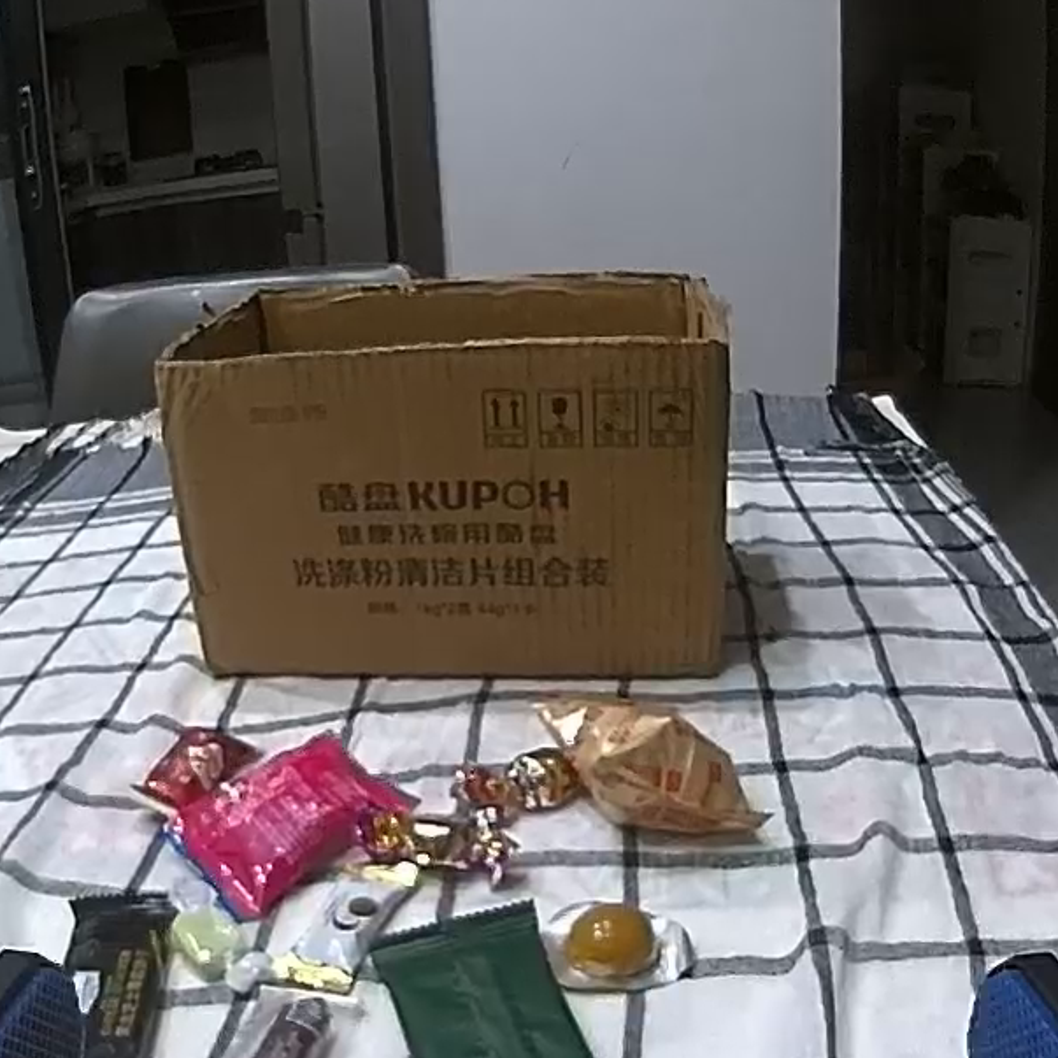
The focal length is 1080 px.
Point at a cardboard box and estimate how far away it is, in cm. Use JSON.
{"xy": [460, 500], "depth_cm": 43.0}
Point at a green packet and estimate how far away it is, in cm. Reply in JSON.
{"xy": [504, 1053], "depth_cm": 27.8}
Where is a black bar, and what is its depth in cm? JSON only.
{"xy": [118, 1009], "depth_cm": 29.7}
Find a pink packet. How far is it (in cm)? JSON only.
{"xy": [288, 820], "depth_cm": 36.1}
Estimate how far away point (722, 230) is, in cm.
149.4
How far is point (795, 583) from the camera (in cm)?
54.0
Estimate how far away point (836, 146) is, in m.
1.415
